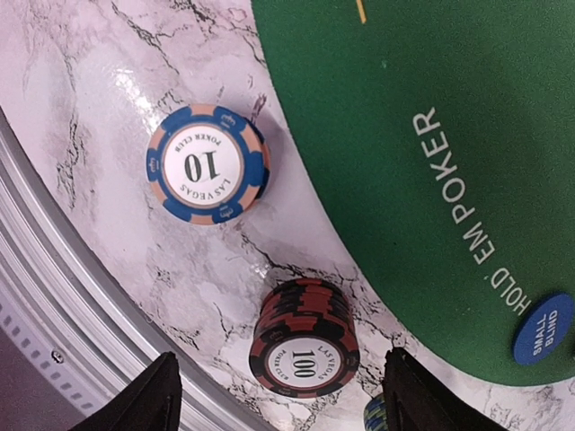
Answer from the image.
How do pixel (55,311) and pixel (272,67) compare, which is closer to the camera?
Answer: Pixel (272,67)
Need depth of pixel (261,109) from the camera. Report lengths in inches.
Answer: ~4.1 inches
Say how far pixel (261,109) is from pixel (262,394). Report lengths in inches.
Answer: ~5.5 inches
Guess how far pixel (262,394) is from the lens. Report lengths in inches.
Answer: ~5.7 inches
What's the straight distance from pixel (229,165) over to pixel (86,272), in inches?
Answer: ~3.9 inches
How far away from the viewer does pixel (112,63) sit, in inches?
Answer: ~4.0 inches
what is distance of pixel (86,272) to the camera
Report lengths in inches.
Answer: ~5.2 inches
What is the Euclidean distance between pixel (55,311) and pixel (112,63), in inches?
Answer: ~5.5 inches
